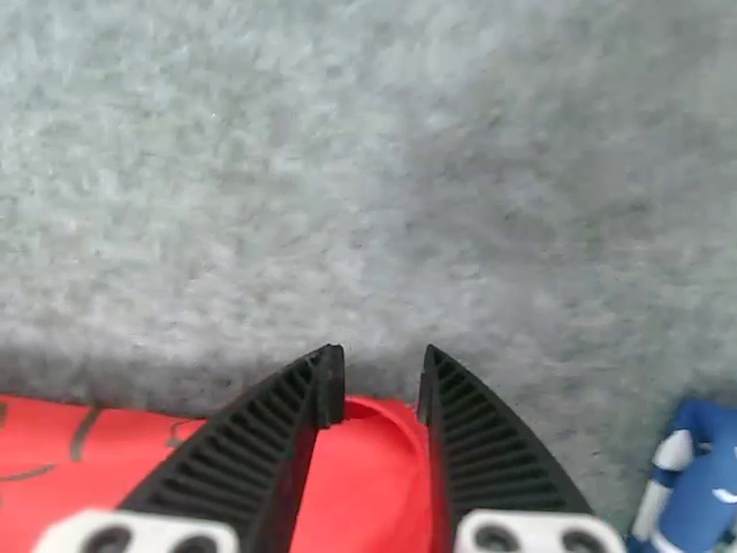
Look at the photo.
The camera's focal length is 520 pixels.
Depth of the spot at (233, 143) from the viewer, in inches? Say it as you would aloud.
six inches
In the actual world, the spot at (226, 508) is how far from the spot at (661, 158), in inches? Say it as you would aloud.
six inches
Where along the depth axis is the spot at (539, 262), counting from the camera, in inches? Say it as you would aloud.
six inches
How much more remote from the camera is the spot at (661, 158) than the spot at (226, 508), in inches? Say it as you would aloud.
three inches
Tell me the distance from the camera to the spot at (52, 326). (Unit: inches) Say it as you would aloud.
six inches
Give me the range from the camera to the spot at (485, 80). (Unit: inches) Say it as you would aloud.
six inches
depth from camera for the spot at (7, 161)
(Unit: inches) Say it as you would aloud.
six inches
